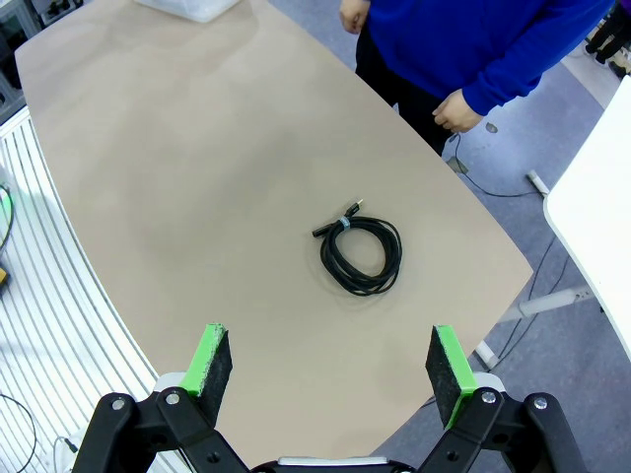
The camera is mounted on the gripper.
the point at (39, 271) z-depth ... 23.3 in.
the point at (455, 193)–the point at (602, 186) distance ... 19.8 in.
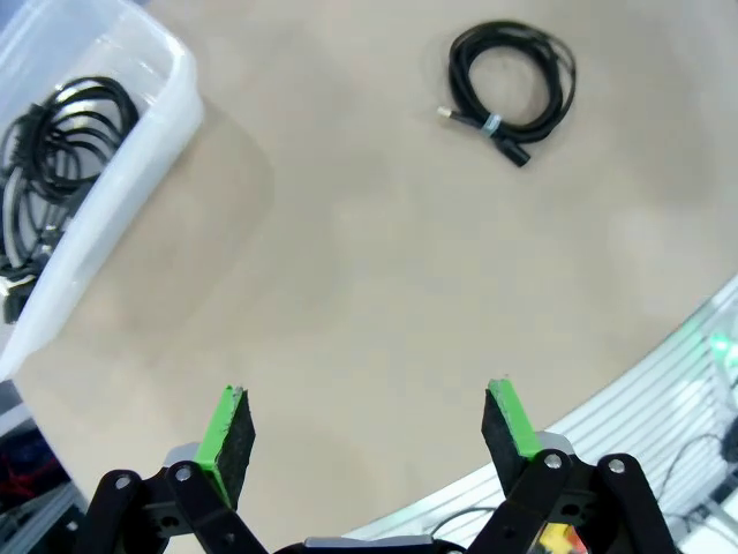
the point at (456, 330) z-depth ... 15.0 in.
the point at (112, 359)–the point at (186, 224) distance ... 6.3 in.
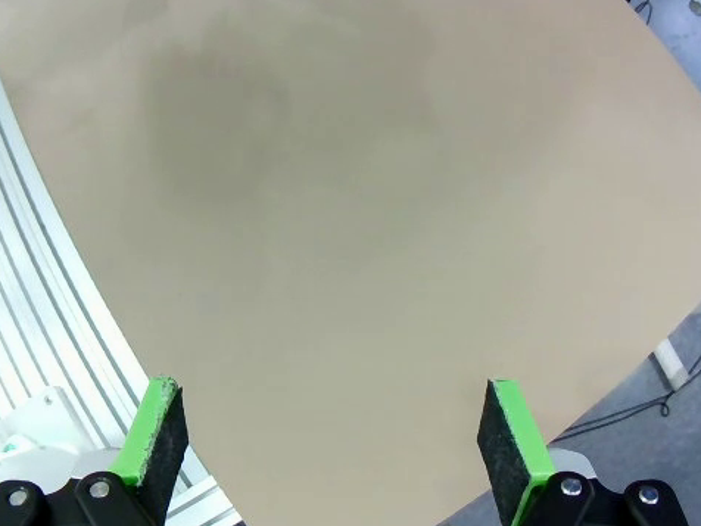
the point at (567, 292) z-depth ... 16.8 in.
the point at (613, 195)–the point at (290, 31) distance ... 13.0 in.
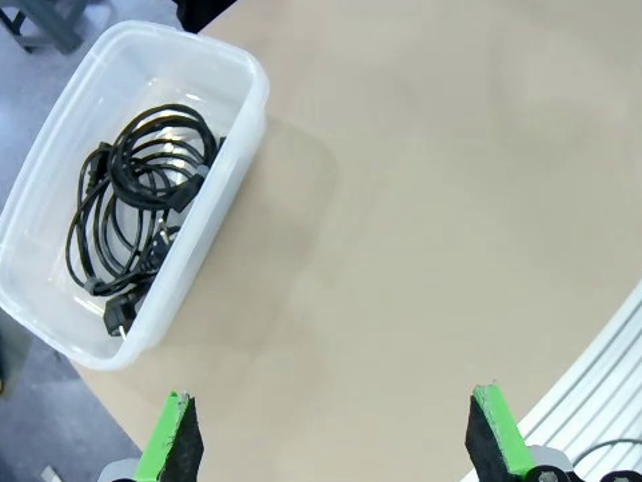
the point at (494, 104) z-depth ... 20.6 in.
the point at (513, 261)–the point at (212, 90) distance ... 15.3 in.
